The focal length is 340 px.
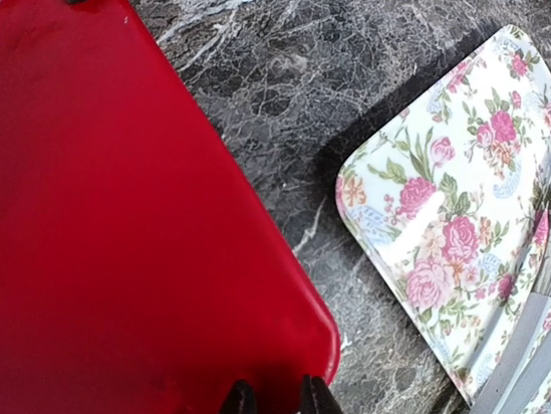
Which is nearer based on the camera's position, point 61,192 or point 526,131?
point 61,192

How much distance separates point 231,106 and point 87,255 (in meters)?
0.102

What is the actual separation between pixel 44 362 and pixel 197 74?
0.144m

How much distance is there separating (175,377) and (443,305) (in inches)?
6.20

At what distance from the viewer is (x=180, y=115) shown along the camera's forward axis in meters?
0.096

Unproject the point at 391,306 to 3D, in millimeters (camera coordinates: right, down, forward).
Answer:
(65, 55, 179)

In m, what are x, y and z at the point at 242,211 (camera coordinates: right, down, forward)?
(-0.009, 0.001, 0.099)

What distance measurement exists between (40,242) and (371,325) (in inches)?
6.38

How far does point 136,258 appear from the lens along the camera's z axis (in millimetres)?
94

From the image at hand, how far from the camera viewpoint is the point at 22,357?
8.9 centimetres

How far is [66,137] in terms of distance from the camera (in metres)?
0.092

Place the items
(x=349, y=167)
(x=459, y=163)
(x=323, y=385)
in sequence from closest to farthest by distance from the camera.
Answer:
(x=323, y=385) → (x=349, y=167) → (x=459, y=163)

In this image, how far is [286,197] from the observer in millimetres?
169

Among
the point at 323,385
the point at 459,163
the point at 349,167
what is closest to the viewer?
the point at 323,385

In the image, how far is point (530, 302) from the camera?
173mm

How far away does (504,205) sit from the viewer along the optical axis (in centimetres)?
19.3

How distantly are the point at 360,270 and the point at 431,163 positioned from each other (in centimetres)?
7.3

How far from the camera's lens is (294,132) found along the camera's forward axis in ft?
0.558

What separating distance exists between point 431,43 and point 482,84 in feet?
0.147

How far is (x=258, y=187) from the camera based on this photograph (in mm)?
166

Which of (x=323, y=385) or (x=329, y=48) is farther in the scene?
(x=329, y=48)

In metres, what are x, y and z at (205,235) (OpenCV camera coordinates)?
(-0.020, 0.008, 0.097)

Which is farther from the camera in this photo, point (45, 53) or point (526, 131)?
point (526, 131)
